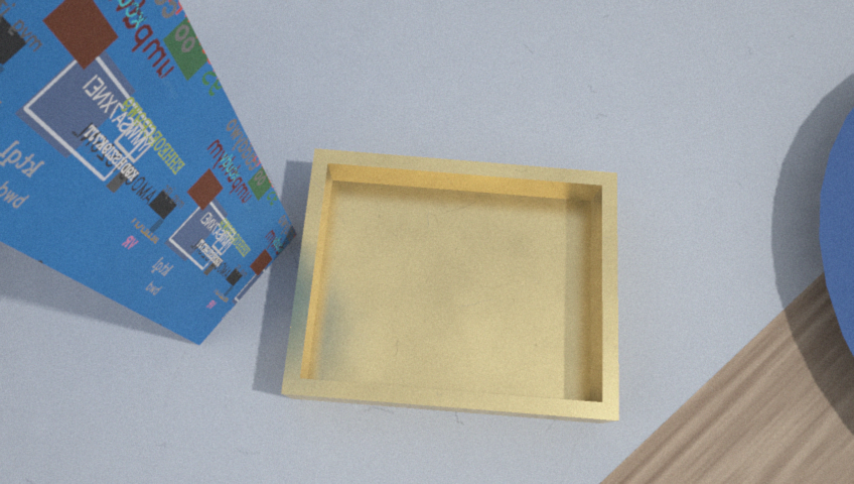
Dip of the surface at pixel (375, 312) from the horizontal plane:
0°
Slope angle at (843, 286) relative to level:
17°
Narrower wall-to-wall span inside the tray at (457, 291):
3.5 in
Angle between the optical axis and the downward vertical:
17°
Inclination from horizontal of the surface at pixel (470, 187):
88°
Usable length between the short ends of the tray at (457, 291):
4.6 in
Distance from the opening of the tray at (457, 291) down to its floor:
0.7 in
